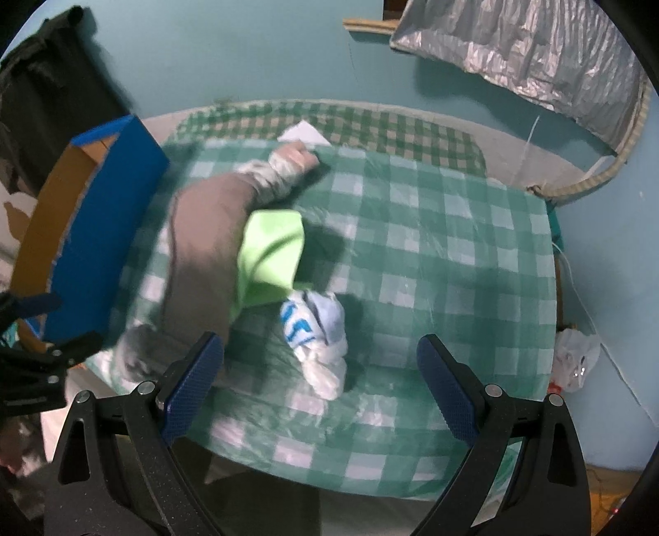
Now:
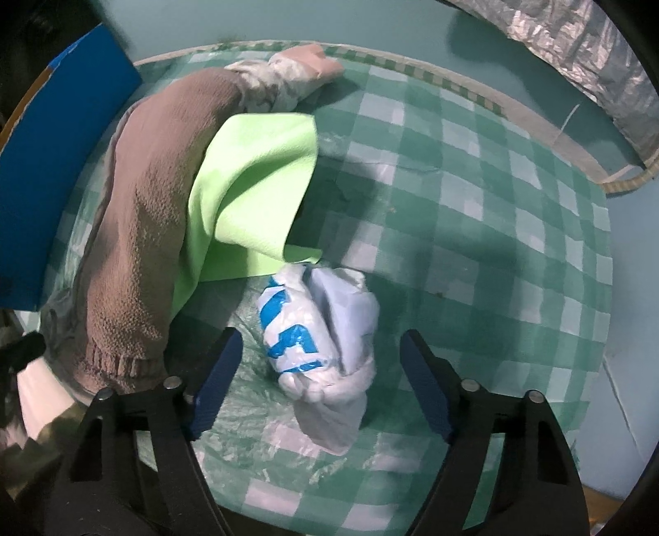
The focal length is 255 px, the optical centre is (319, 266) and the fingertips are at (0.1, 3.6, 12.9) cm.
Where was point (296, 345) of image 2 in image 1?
[301, 329]
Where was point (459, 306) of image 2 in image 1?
[404, 309]
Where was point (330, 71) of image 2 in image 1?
[309, 165]
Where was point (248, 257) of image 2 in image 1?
[272, 290]
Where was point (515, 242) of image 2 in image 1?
[447, 262]
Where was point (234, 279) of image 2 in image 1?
[262, 304]
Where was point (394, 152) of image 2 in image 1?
[355, 215]
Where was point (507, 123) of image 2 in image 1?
[445, 171]
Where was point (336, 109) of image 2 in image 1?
[316, 189]
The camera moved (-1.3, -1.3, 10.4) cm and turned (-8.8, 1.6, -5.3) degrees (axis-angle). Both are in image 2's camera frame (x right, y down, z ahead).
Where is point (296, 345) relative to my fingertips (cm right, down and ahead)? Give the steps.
In image 1: (301, 329)
Lens distortion: small
Without the rotation = (301, 329) rotated by (8.8, -1.6, 5.3) degrees = (291, 287)
Parallax in y = 287 - 345 = -58 px
Pixels from centre = 287 - 266 = 21 px
Depth = (focal length * move down - pixels from centre * move ahead) / parallax = (255 * (-1.3) - 21 * 10.4) / (-58) = (-331.5 - 218.4) / (-58) = -549.9 / (-58) = 9.5 cm
Right of the camera = (x - centre x) * depth / focal length = (296 - 319) * 9.5 / 255 = -0.9 cm
Down from the camera = (y - centre y) * depth / focal length = (345 - 266) * 9.5 / 255 = 2.9 cm
Offset = (right, down, depth) - fingertips = (-0.9, 2.9, 9.5) - (0.1, 3.6, 12.9) = (-1.0, -0.7, -3.4) cm
Between the fingers? maybe
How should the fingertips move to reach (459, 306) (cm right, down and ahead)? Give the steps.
In image 1: (404, 309)
Lens distortion: too large to triangulate
Depth by eye ~ 14.0 cm
Right of the camera ~ 8.7 cm
Down from the camera ~ 2.5 cm
Offset = (right, down, depth) - fingertips = (8.7, 2.5, 14.0) - (0.1, 3.6, 12.9) = (8.6, -1.1, 1.1) cm
Between the fingers? no
